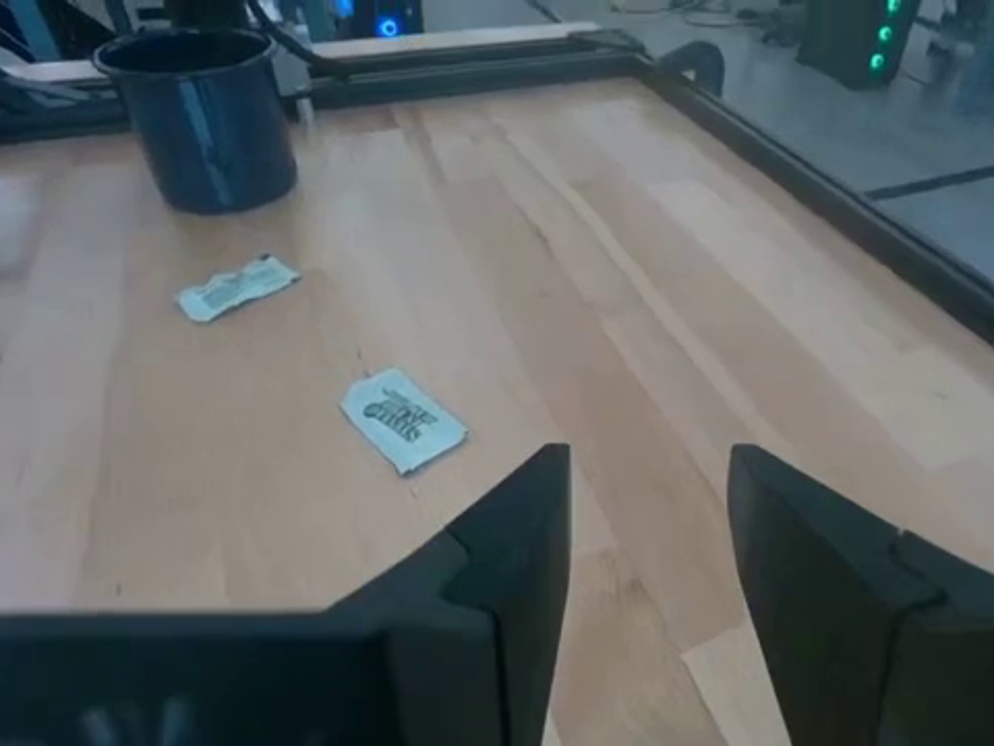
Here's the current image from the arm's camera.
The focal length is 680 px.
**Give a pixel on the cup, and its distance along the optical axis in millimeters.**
(203, 112), 395 mm

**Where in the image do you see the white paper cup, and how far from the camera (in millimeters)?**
Not found

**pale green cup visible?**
No

